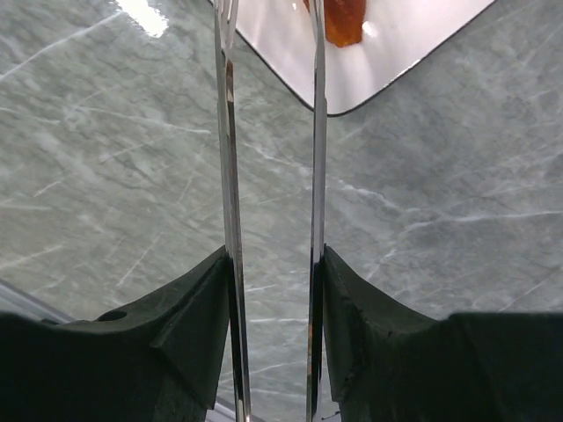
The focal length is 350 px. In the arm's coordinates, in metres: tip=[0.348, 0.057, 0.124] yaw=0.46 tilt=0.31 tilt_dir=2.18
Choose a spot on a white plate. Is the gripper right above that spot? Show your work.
White plate: pixel (403, 30)
Spot straight below the gripper: (289, 150)
Offset right in the picture: about 0.060 m
Offset up in the picture: about 0.078 m
Picture right, in the arm's axes = (cos(yaw), sin(yaw)) = (cos(0.46), sin(0.46)) = (0.896, 0.444)
Picture up, in the arm's axes = (-sin(yaw), cos(yaw)) = (-0.444, 0.896)
Move = offset right * picture right + offset up * picture up = 0.060 * (0.896, 0.444) + 0.078 * (-0.444, 0.896) = (0.019, 0.097) m
New position = tip + move = (0.348, 0.057) + (0.019, 0.097) = (0.367, 0.154) m
Distance to move = sqrt(0.019^2 + 0.097^2) = 0.099 m
Lined up (within 0.02 m)? 0.099 >= 0.02, so no
